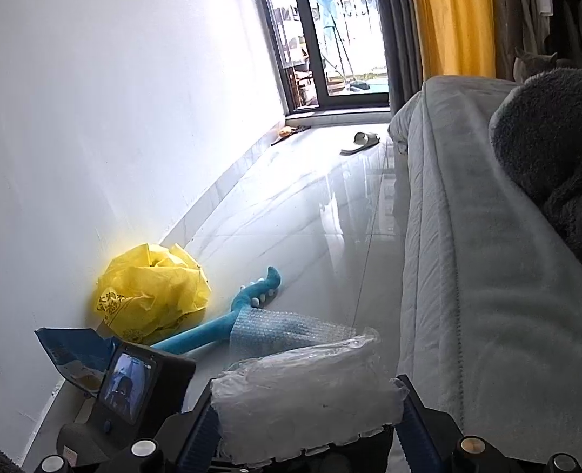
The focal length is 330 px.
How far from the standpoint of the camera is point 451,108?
613 millimetres

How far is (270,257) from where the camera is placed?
1.072 meters

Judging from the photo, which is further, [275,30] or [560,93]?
[275,30]

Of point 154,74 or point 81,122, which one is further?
point 154,74

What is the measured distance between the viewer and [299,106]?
2.281 m

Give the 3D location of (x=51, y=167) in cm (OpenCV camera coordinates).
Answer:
(-64.2, -21.7, 71.7)

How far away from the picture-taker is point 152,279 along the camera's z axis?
0.856m

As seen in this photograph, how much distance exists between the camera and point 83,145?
81.6 centimetres

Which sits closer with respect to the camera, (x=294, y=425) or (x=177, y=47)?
(x=294, y=425)

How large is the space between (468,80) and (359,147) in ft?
2.582

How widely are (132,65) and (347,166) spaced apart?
1007 mm

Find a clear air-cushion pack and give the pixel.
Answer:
(308,372)

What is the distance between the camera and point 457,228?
31.1 centimetres

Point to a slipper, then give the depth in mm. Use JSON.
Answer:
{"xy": [359, 142], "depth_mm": 1670}

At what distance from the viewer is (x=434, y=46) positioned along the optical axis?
56.57 inches

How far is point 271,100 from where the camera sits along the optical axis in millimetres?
2022

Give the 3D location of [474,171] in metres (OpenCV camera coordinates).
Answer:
(0.239, -0.096, 0.388)

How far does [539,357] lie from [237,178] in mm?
1570

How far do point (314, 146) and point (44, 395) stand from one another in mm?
1668
